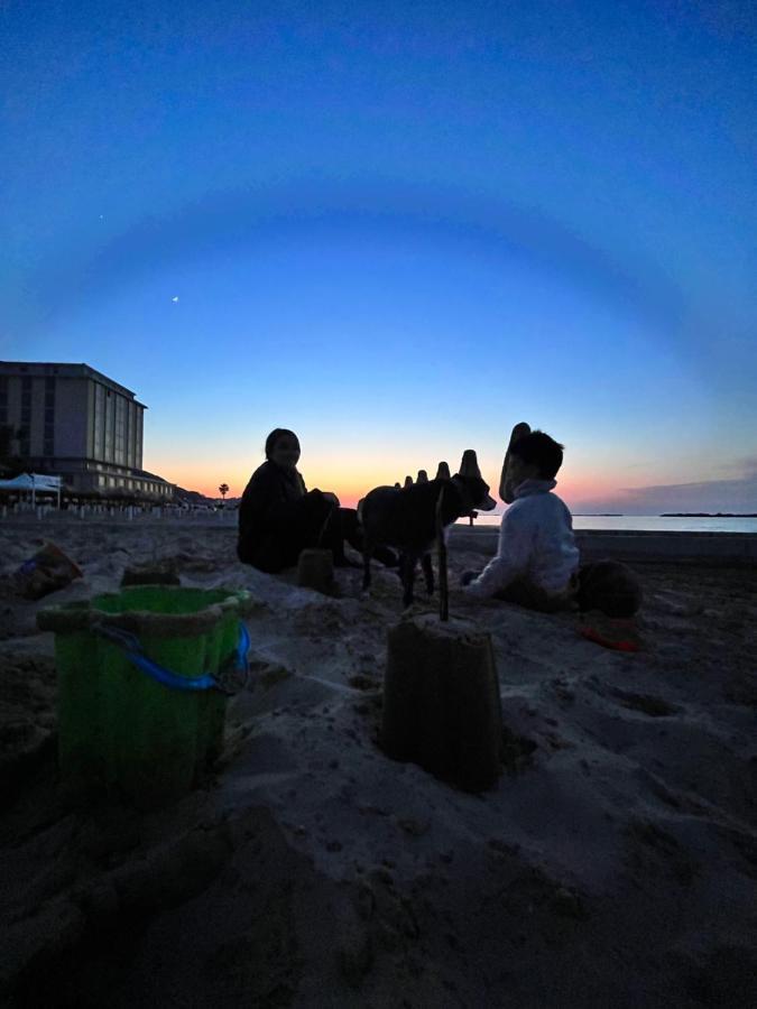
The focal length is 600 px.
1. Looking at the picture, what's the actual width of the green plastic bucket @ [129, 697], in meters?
~0.199 m
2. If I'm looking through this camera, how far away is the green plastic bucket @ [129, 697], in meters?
~0.527 m
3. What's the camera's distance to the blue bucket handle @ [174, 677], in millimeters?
~517 mm
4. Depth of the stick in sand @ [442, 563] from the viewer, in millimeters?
~718 mm
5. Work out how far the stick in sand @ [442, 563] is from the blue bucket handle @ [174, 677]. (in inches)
~13.1 in
